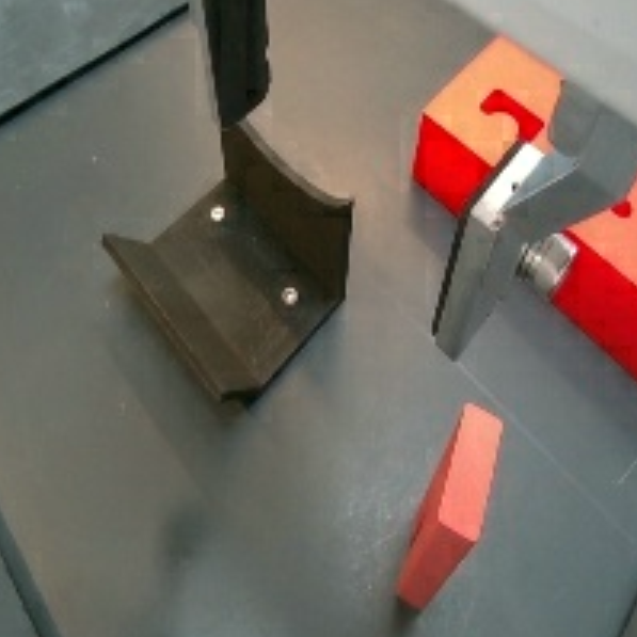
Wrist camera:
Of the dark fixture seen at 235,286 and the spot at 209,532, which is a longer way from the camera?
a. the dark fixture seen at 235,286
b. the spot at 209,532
a
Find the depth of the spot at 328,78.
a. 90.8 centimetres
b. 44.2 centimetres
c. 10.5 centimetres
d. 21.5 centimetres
b
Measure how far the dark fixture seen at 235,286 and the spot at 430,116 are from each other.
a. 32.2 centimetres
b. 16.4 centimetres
b
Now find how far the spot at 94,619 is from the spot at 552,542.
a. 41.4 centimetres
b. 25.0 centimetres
b
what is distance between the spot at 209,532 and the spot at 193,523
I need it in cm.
1.0 centimetres
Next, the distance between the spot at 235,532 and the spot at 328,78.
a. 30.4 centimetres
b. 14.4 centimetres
a
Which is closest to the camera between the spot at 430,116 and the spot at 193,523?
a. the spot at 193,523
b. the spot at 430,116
a
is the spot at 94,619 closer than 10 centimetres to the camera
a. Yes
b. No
b
